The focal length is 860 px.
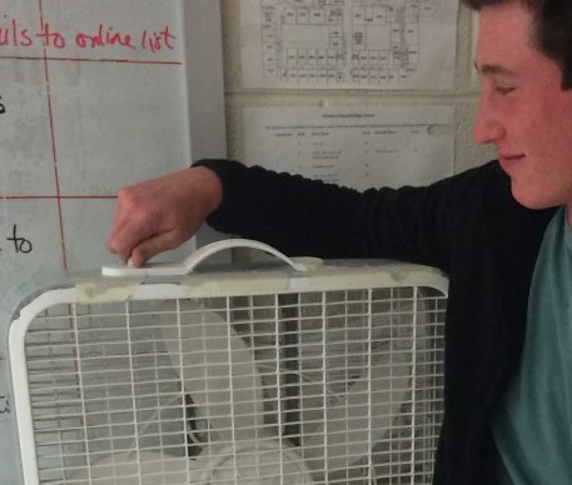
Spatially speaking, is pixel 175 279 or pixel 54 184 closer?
pixel 175 279

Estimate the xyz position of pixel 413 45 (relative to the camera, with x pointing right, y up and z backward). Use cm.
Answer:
(18, 28, -123)

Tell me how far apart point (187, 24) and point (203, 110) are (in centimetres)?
11

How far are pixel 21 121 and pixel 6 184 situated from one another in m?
0.08

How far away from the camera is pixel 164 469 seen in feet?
3.31

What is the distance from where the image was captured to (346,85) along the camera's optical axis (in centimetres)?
122

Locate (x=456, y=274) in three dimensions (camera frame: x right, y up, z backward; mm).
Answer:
(205, -38, -1021)

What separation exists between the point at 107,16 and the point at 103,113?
0.39 feet

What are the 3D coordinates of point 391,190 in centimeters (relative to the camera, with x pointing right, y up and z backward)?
(14, 7, -115)

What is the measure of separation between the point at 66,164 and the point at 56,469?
40 cm

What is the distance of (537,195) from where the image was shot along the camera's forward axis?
931mm

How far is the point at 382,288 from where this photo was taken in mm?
1023

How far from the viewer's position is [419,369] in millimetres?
1065

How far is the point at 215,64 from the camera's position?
3.85 feet

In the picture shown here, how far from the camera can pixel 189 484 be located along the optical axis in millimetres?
1015

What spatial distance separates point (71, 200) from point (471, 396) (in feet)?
1.92

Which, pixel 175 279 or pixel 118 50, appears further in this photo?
pixel 118 50

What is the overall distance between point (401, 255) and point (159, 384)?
13.7 inches

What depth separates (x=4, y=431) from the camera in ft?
4.00

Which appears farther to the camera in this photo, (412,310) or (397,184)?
(397,184)

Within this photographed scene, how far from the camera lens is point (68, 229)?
1.19 meters
